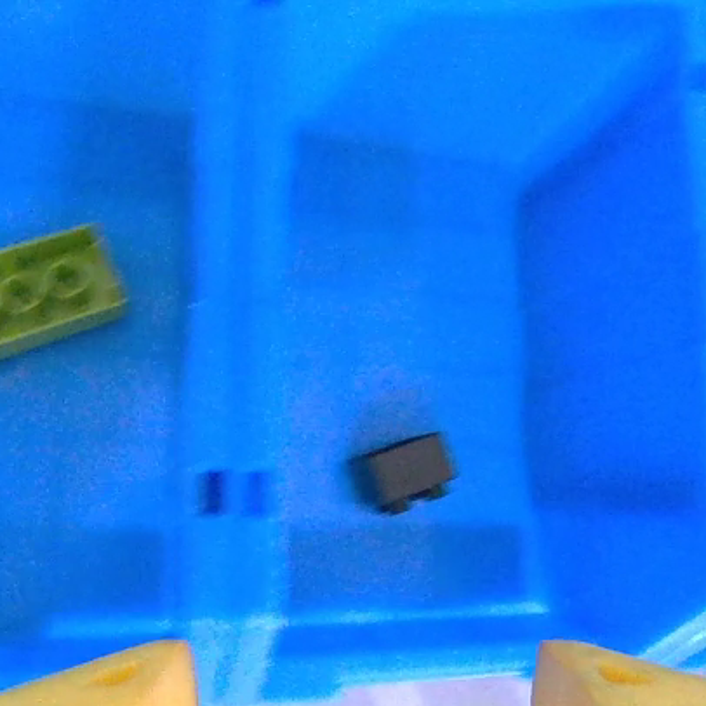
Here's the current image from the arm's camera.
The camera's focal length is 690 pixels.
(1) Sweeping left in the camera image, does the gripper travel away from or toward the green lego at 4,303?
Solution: toward
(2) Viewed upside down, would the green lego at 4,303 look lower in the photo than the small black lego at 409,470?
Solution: yes
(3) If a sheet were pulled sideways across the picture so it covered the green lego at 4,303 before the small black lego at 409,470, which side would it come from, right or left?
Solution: left
